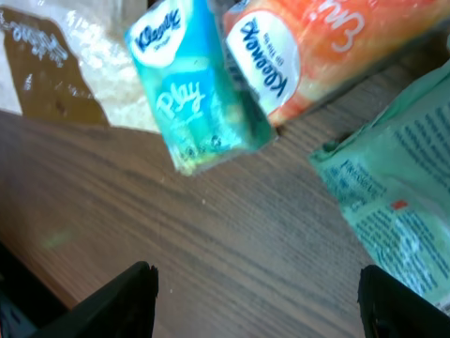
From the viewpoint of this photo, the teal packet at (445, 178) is 0.094 m away.
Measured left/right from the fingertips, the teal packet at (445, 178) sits 0.057 m to the right.
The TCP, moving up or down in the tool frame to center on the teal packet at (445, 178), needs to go 0.029 m up.
